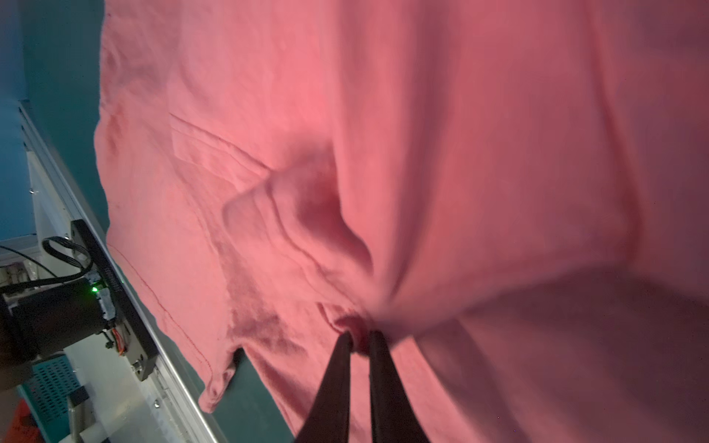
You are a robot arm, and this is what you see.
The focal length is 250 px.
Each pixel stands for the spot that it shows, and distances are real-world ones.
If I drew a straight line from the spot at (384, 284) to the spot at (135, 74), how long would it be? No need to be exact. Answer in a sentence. The vector from the spot at (384, 284) to the spot at (135, 74) has a length of 202 mm.
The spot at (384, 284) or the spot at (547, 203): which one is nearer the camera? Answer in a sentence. Of the spot at (547, 203) and the spot at (384, 284), the one nearer the lens is the spot at (547, 203).
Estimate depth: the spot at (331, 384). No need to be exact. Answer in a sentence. The estimated depth of the spot at (331, 384) from the camera is 68 mm.
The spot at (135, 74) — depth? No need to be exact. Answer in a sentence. Along the camera's viewing axis, the spot at (135, 74) is 162 mm out.
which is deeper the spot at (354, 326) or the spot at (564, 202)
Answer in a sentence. Comparing the spot at (354, 326) with the spot at (564, 202), the object at greater depth is the spot at (354, 326).
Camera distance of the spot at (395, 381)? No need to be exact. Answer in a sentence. The range from the camera to the spot at (395, 381) is 69 mm.
